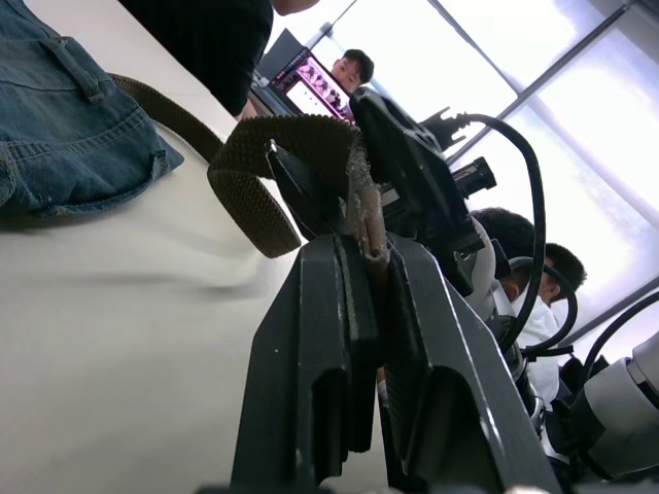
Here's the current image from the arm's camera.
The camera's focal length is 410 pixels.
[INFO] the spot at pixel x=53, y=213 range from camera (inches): 8.5
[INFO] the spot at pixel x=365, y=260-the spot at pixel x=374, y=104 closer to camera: spot at pixel x=365, y=260
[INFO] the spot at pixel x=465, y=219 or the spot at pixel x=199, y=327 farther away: spot at pixel x=199, y=327
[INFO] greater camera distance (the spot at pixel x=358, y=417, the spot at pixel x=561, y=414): spot at pixel x=561, y=414
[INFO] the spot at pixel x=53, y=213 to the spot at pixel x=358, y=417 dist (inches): 8.6
